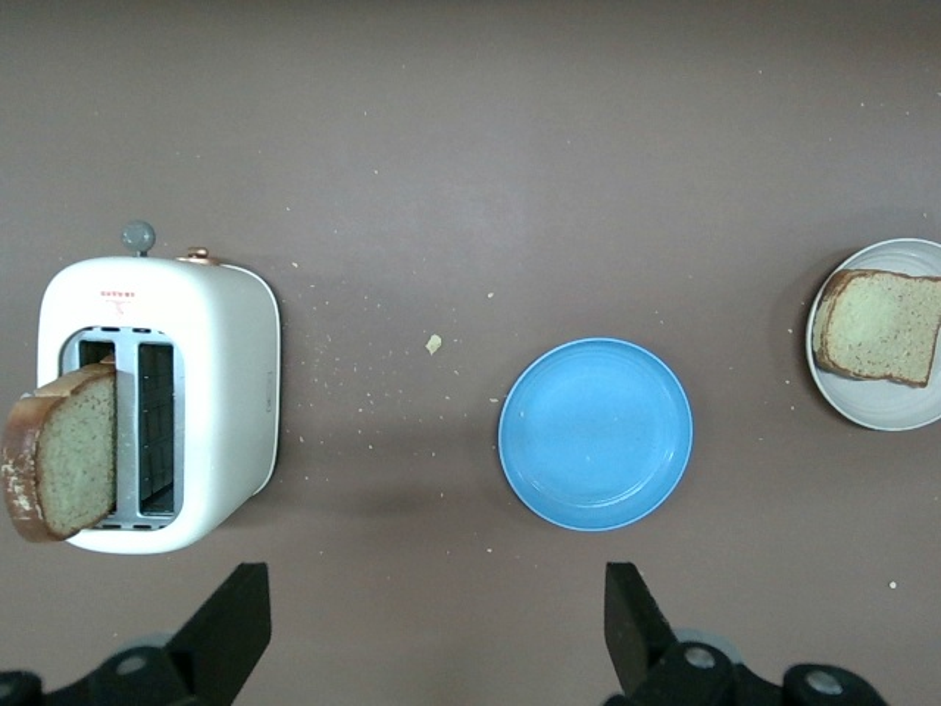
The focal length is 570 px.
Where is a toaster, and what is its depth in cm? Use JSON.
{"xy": [187, 324], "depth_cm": 40.9}
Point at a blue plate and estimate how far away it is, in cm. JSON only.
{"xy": [596, 419], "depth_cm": 58.9}
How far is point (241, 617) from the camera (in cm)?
13.2
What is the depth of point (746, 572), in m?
0.620
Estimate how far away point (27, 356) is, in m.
0.560
